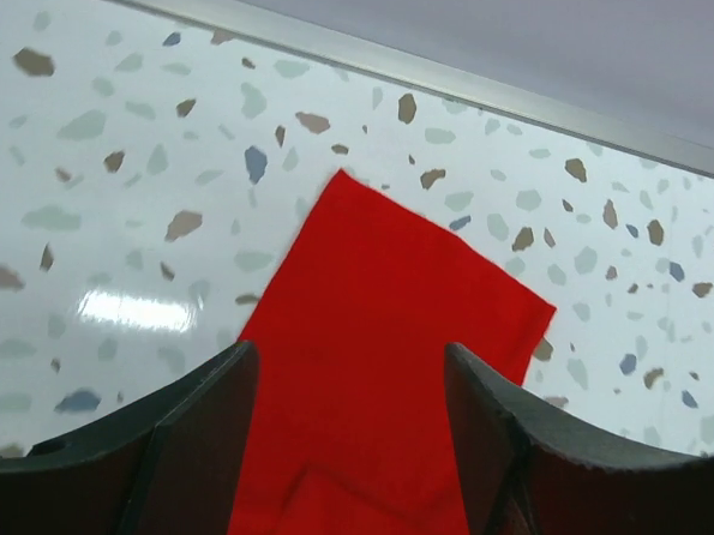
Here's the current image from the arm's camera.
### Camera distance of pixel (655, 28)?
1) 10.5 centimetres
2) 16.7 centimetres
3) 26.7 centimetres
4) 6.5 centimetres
3

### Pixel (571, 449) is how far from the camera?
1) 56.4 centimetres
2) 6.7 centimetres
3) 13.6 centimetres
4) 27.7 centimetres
2

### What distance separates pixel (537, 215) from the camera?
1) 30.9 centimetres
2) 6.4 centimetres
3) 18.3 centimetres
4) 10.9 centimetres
1

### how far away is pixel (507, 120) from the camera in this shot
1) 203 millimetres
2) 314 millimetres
2

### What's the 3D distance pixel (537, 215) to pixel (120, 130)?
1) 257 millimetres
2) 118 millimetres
1

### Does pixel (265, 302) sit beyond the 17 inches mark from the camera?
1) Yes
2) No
2

